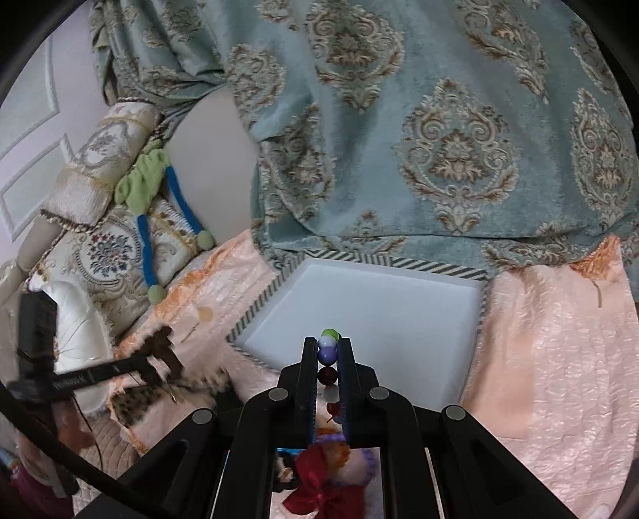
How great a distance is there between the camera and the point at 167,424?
291 millimetres

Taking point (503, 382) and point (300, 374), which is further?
point (503, 382)

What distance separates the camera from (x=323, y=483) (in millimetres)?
165

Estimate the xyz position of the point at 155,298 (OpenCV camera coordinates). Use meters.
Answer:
(-0.491, 0.044, 0.606)

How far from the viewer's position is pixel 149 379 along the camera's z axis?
19.1cm

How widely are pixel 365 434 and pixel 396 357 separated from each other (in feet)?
0.772

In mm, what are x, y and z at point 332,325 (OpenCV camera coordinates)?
(15, 61, 352)

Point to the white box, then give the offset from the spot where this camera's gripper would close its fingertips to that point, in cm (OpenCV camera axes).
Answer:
(383, 303), offset (8.8, -0.8, 21.9)

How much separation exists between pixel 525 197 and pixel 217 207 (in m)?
0.821

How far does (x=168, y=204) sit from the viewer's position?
802 mm

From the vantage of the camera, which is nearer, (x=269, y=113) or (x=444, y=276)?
(x=444, y=276)

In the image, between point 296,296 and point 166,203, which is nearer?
point 296,296

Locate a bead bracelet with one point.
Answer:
[328,351]

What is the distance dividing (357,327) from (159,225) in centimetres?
80.4

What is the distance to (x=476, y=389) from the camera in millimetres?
194

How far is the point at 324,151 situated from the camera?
404 mm

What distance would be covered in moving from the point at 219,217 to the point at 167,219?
0.759 feet

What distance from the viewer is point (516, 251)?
28.6cm

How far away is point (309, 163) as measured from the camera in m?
0.474
